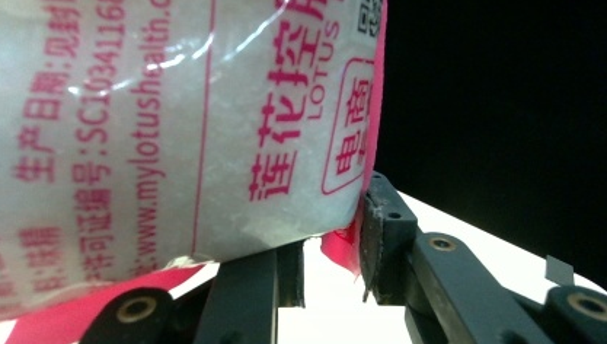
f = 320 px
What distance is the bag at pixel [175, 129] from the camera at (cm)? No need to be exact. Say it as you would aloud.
Five centimetres.
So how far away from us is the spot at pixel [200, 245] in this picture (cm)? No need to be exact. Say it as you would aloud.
Six centimetres.
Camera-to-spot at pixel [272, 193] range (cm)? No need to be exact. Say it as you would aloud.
Six centimetres.
